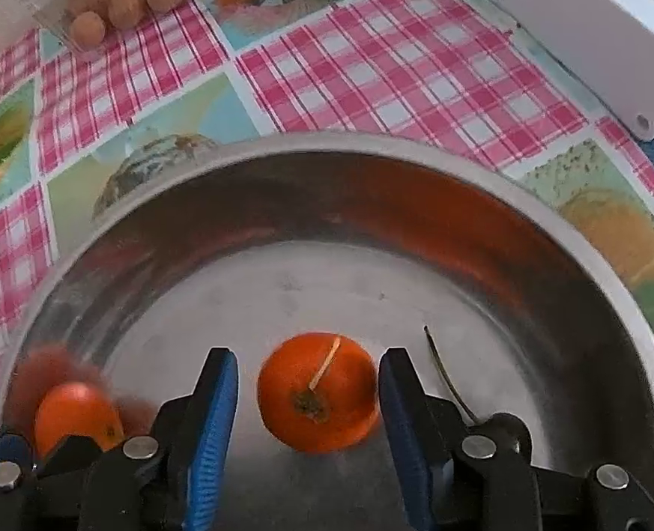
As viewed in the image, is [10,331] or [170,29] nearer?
[10,331]

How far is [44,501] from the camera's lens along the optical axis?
0.217 feet

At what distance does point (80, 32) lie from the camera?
235 mm

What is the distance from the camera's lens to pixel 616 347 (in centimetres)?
11.3

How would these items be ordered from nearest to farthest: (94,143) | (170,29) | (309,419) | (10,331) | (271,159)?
(309,419), (271,159), (10,331), (94,143), (170,29)

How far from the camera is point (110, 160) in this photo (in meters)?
0.208

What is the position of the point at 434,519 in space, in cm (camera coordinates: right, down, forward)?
(1.9, 4.4, 6.9)

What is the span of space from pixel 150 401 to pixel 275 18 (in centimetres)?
19.9

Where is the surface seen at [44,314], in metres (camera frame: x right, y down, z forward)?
(-0.107, 0.020, 0.150)

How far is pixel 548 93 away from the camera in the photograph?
0.587ft

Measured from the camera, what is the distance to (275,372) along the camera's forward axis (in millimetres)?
126

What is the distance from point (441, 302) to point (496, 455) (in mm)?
80

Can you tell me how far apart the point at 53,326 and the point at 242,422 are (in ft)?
0.266

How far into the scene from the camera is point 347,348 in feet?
0.421

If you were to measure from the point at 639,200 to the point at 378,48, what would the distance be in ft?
0.450

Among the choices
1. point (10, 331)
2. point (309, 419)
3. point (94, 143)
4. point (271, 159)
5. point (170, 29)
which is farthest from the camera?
point (170, 29)

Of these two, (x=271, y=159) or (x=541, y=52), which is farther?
(x=541, y=52)

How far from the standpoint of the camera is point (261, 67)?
0.210m

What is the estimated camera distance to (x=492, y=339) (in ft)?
0.477

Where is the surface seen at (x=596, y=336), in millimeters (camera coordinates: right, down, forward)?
(81, 22, 119)

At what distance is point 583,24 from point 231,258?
0.180 meters

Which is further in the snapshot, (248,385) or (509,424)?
(248,385)

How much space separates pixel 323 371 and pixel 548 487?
0.067 meters
